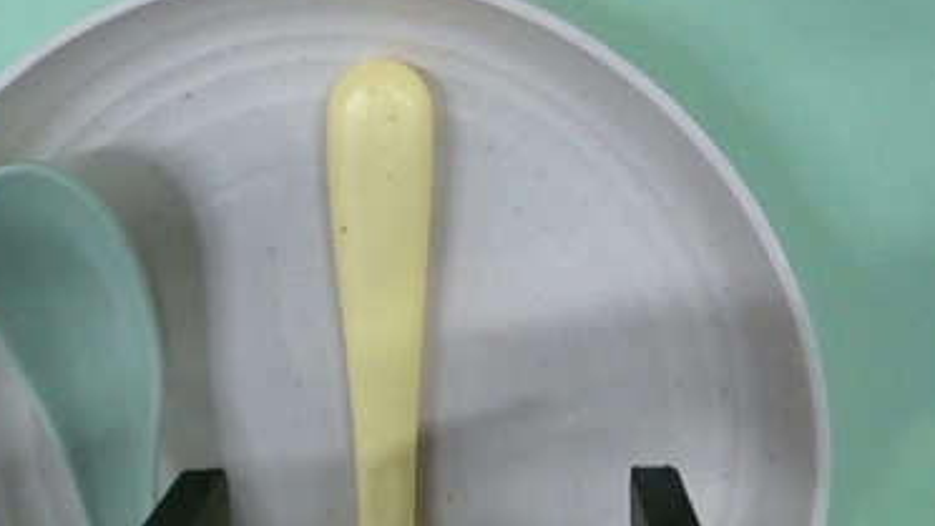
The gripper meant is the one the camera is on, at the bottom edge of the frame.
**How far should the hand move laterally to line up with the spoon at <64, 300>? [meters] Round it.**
0.08 left

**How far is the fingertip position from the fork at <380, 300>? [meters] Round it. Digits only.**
0.05

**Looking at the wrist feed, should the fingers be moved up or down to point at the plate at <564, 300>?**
up

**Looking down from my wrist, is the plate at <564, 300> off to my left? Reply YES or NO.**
NO

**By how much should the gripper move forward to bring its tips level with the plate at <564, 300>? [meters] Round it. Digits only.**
0.05

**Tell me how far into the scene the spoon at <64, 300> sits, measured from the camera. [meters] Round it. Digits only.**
0.20

